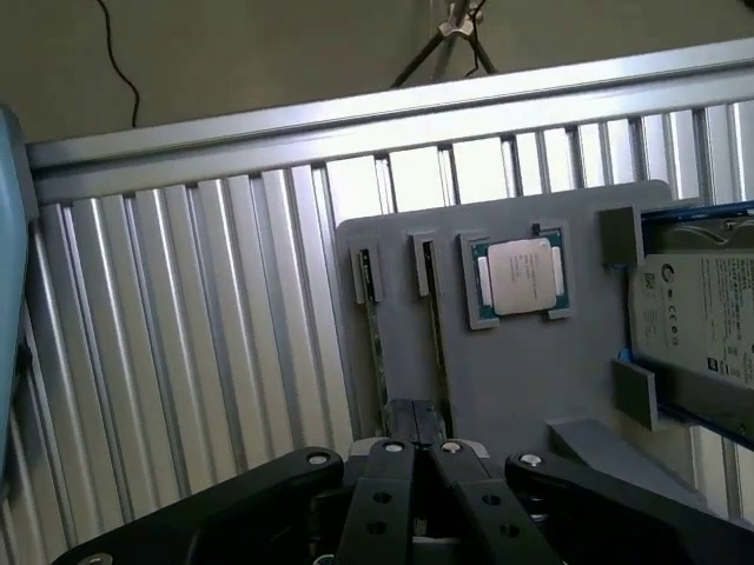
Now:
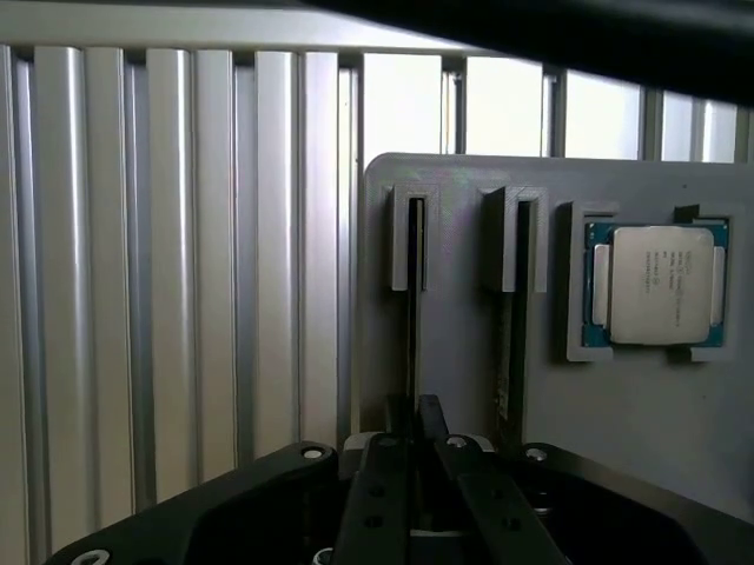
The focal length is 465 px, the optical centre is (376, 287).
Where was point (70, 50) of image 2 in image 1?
[154, 190]
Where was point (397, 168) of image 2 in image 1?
[355, 228]
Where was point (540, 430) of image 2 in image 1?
[462, 376]
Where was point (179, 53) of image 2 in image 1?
[217, 181]
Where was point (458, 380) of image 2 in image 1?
[412, 350]
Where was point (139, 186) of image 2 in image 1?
[205, 262]
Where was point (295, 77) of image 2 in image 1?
[287, 183]
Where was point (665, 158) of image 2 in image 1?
[524, 192]
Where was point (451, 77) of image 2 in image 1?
[381, 165]
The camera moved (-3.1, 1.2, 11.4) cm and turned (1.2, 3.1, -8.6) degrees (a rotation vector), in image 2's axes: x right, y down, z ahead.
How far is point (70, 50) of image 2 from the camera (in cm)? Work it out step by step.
Match in image 1: (154, 190)
Lens distortion: small
With the camera's turn undone = (154, 190) rotated by (-1.2, -3.1, 8.6) degrees = (140, 163)
Disparity in y = 163 − 50 = 113 px
Pixels from centre = 163 − 287 = -124 px
Depth = (focal length × move down − pixels from centre × move ahead) / disparity = (465 × 1.2 − (-124) × 11.4) / 113 = (558 − (-1413.6)) / 113 = 1971.6 / 113 = 17.4 cm
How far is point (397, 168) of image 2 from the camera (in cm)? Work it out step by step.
Match in image 1: (355, 228)
Lens distortion: small
With the camera's turn undone = (355, 228) rotated by (-1.2, -3.1, 8.6) degrees = (338, 233)
Disparity in y = 233 − 168 = 65 px
Pixels from centre = 233 − 287 = -54 px
Depth = (focal length × move down − pixels from centre × move ahead) / disparity = (465 × 1.2 − (-54) × 11.4) / 65 = (558 − (-615.6)) / 65 = 1173.6 / 65 = 18.1 cm
